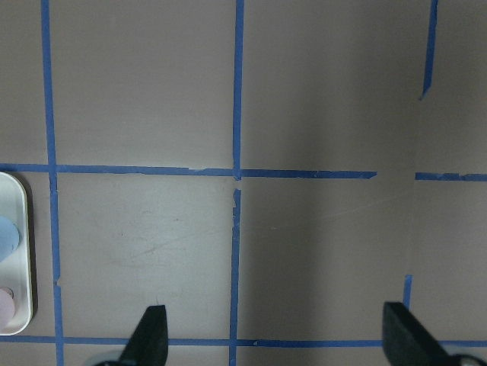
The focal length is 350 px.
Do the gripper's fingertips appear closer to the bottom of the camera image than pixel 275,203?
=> Yes
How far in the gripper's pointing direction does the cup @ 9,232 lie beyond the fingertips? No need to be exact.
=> 28 centimeters
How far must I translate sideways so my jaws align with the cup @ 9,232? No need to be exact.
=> Left by 32 centimeters
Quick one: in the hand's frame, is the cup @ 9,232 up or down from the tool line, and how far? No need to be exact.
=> Down by 4 centimeters
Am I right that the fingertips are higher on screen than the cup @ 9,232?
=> No
